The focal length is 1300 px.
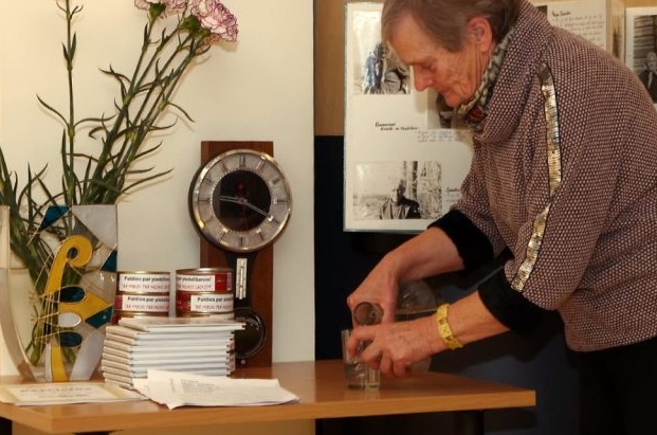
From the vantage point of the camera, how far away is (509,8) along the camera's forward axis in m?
2.15

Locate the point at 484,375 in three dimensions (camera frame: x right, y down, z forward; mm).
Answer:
(322, 327, 2676)

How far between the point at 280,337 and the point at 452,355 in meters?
0.39

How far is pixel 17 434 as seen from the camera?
266 cm

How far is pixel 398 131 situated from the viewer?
2823 mm

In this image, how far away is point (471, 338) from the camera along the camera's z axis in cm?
215

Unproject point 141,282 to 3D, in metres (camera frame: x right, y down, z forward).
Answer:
(-0.34, 0.12, 2.40)

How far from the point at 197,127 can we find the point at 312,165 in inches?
10.8

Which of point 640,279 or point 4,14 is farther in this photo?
point 4,14

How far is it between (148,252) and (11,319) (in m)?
0.38

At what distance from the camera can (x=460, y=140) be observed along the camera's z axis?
112 inches

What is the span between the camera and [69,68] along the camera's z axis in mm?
2534

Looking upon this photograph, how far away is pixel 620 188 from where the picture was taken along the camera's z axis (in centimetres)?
208

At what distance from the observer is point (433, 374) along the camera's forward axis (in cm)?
254

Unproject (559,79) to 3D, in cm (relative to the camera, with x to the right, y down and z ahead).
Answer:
(37, -22, 206)

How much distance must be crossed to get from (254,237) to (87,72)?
47cm

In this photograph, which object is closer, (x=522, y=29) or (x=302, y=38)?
(x=522, y=29)

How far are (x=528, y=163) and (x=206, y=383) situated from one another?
0.66 m

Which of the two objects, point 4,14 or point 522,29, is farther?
point 4,14

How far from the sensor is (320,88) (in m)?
3.04

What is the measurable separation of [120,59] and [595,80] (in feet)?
3.45
